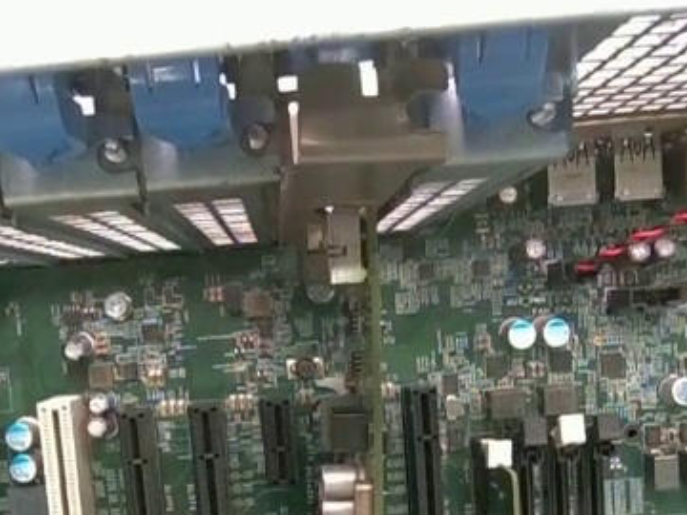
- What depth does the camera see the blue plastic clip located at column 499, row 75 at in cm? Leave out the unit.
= 9.5
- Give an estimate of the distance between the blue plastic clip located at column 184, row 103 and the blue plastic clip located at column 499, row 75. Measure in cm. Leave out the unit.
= 4.0
